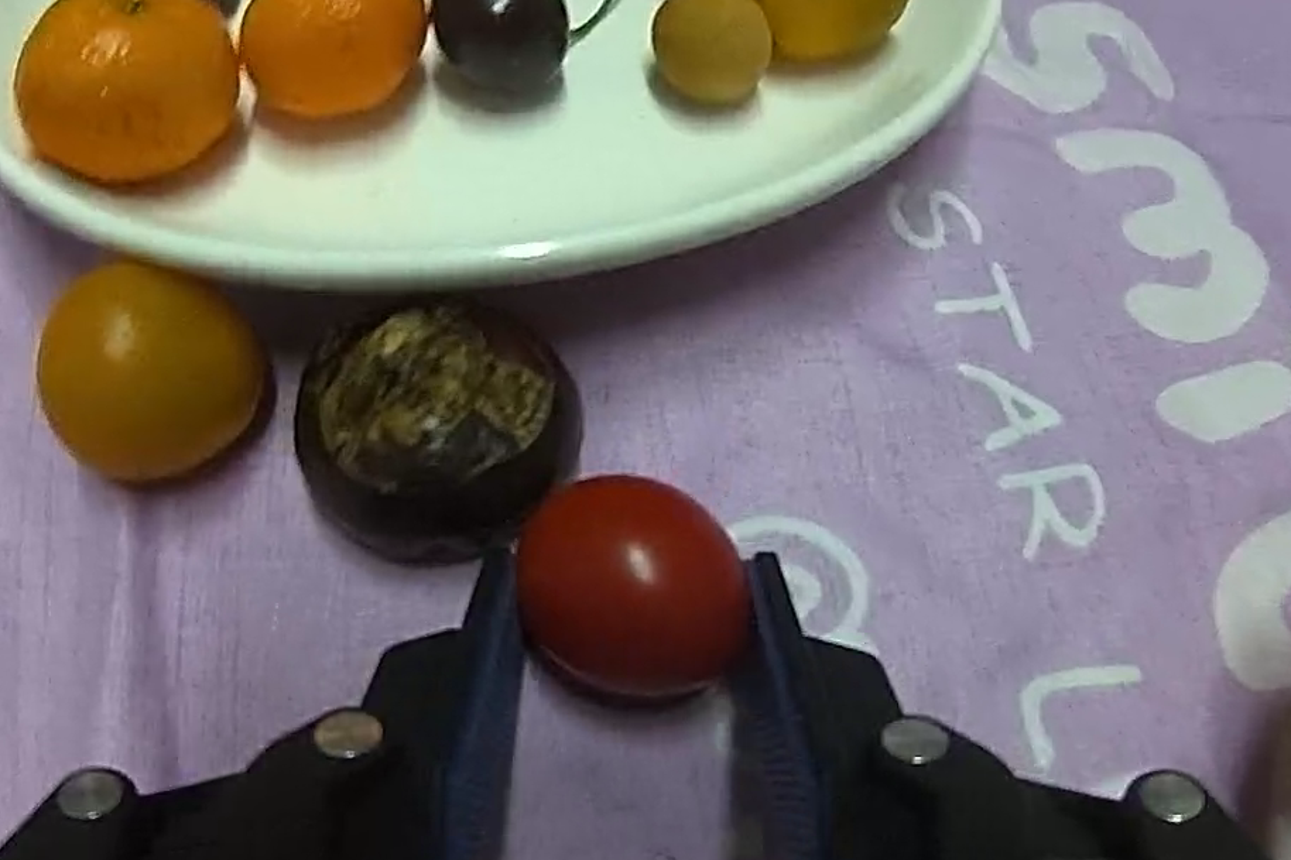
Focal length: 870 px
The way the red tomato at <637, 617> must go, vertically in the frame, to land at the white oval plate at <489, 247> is up.
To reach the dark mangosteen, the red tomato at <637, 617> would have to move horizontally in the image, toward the left.
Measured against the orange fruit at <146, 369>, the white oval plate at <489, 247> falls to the right in the image.
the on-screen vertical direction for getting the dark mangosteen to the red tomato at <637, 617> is down
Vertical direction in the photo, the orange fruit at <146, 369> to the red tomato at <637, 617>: down.
